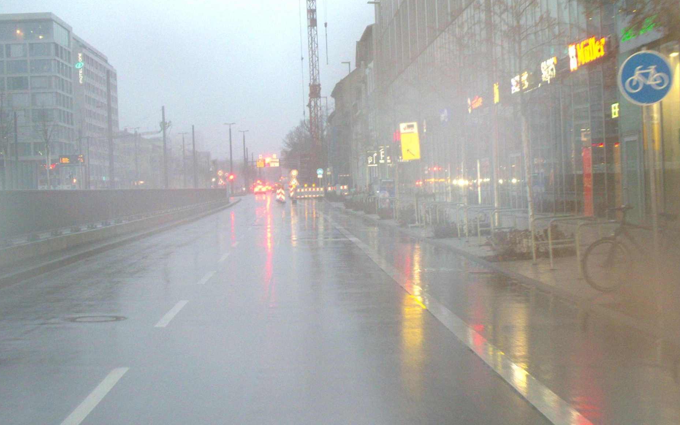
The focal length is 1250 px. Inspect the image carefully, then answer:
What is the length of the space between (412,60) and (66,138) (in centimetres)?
2763

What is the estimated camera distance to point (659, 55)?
13778mm

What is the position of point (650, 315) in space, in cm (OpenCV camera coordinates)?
(349, 115, 1410)

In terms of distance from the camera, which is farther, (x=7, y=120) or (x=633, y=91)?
(x=7, y=120)

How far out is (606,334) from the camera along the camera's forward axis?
1378 centimetres

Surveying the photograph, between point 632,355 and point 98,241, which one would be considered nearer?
point 632,355

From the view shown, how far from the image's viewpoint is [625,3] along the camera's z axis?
13.8 metres

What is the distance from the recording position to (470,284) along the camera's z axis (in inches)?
1673

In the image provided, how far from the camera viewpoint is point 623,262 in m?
13.9

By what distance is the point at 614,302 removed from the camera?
549 inches

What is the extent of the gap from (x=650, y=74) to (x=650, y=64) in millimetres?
109

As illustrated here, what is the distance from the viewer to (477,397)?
137ft

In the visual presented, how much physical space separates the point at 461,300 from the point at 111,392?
33.4 m

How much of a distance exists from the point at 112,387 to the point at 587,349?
614 centimetres

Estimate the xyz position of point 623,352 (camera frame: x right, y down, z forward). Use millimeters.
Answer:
(3769, 1851, 16659)

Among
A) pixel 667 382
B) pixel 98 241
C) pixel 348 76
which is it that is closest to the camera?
pixel 667 382

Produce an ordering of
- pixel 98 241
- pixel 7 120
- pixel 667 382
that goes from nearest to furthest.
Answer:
pixel 667 382
pixel 98 241
pixel 7 120

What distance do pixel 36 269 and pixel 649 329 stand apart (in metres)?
12.2

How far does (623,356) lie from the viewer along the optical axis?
1665cm

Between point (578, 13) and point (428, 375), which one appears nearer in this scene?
point (578, 13)

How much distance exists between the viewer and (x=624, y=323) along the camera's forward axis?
13.9 metres

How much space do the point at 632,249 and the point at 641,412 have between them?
3.46 metres

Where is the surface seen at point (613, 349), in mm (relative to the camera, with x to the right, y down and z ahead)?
(3044, 1517, 13934)
